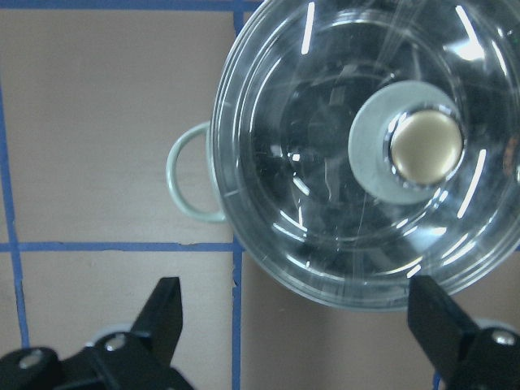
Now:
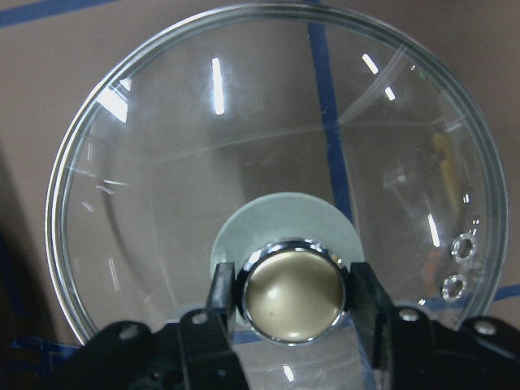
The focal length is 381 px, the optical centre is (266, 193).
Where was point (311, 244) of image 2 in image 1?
moved
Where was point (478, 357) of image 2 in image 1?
on the gripper
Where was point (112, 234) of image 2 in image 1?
out of view
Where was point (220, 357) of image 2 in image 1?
on the gripper
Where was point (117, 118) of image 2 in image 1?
out of view
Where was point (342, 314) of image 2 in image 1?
moved
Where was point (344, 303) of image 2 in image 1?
moved
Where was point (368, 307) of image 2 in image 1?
on the gripper
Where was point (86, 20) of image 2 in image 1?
out of view
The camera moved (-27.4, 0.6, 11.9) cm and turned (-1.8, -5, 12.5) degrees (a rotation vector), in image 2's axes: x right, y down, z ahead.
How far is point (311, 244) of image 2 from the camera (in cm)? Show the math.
Match in image 1: it moved, so can't triangulate
Depth by eye ≈ 14.1 cm
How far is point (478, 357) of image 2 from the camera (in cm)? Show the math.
Match in image 1: it moves with the camera, so can't triangulate
Depth by eye ≈ 9.7 cm
